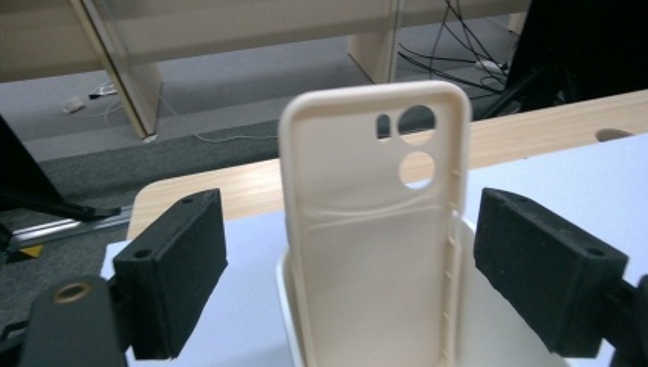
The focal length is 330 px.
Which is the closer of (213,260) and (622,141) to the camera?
(213,260)

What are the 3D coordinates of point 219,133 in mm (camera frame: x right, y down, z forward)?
(-486, -235, 1547)

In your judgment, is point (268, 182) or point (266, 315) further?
point (268, 182)

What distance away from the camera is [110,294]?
6.2cm

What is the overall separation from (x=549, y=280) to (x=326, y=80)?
1963mm

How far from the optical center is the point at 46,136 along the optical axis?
1.534m

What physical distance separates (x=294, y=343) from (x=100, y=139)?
1.744m

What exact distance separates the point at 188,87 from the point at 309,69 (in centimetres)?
71.6

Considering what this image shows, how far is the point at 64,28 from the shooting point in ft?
3.857

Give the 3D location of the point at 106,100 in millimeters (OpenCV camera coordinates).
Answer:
(-1164, -450, 1761)

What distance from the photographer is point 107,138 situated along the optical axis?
1523mm

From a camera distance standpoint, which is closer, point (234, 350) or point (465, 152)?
point (465, 152)

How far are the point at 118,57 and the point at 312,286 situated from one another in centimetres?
150.0

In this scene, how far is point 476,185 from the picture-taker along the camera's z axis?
1.076 ft

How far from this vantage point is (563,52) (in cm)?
117.2

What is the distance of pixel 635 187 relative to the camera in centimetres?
32.3

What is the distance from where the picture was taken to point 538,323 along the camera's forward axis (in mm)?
72

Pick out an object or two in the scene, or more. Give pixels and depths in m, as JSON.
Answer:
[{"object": "phone case", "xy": [370, 230], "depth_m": 0.159}]
